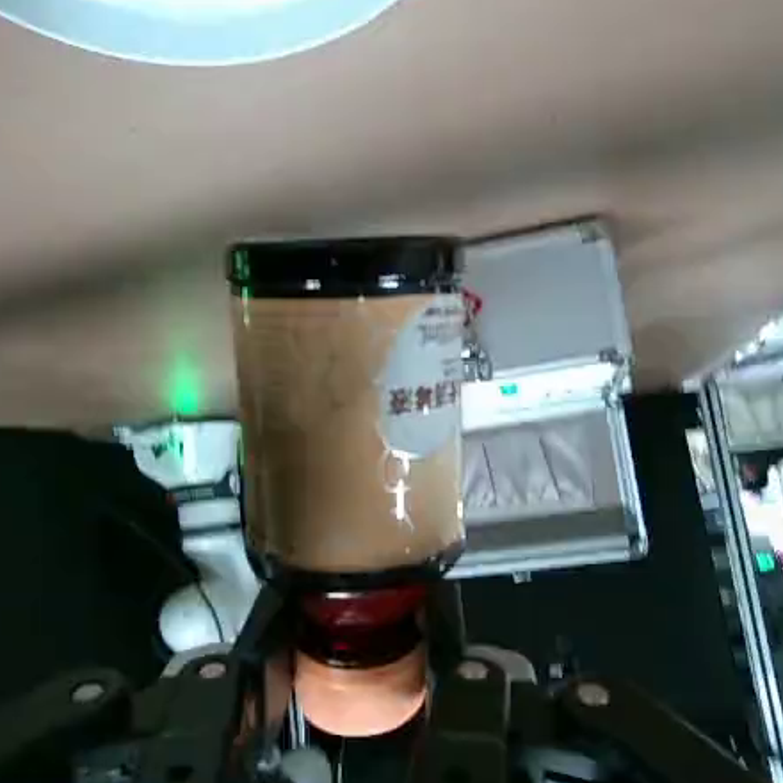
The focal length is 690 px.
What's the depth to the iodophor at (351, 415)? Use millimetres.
approx. 113 millimetres
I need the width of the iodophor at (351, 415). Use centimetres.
approx. 3.9 centimetres
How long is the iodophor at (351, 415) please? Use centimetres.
approx. 5.5 centimetres
